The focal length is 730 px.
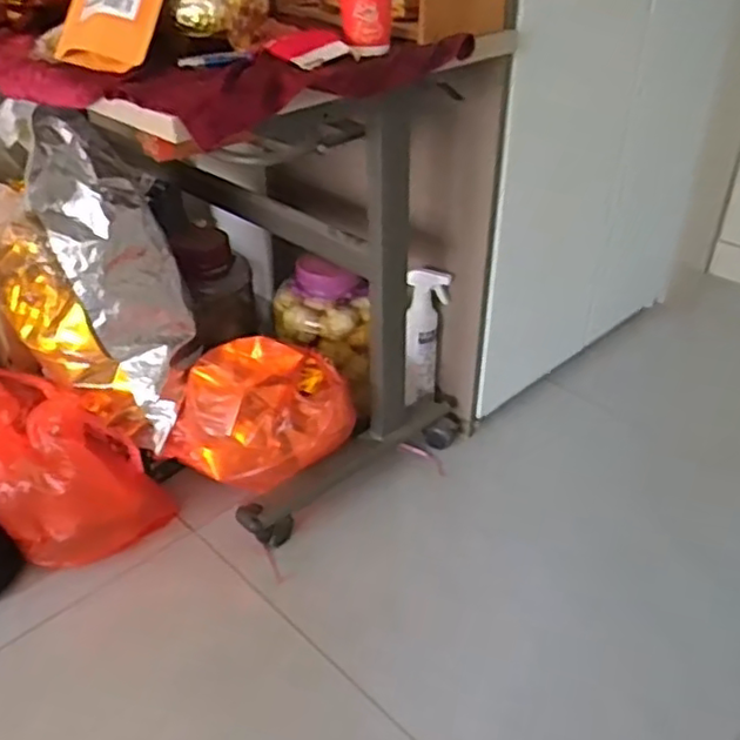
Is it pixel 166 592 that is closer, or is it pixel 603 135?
pixel 166 592

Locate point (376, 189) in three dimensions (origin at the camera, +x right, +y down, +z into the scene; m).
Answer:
(0.009, -0.257, 1.046)

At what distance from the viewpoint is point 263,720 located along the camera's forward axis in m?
0.947

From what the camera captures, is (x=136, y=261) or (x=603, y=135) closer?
(x=136, y=261)

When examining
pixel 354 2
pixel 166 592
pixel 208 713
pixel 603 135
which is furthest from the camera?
pixel 603 135

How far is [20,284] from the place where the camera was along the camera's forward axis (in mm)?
1107

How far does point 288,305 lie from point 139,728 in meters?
0.696

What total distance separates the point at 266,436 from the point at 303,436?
0.058m

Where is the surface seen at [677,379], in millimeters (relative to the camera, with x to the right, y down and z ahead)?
(631, 21, 1505)

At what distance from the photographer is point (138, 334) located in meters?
1.129

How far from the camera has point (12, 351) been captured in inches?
52.36

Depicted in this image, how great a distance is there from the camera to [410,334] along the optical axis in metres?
1.327

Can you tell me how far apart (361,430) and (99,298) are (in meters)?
0.485

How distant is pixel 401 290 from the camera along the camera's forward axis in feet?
3.836

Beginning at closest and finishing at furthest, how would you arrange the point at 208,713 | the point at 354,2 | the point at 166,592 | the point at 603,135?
the point at 354,2 → the point at 208,713 → the point at 166,592 → the point at 603,135

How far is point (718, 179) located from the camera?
1.969 metres

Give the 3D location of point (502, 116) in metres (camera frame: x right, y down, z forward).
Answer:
(0.199, -0.381, 1.101)

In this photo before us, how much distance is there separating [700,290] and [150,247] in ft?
5.121

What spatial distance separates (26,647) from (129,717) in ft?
0.657

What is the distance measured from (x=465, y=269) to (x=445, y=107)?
266mm

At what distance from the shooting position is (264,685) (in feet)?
3.249

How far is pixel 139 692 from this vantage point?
3.212ft

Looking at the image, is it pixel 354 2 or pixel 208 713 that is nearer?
pixel 354 2
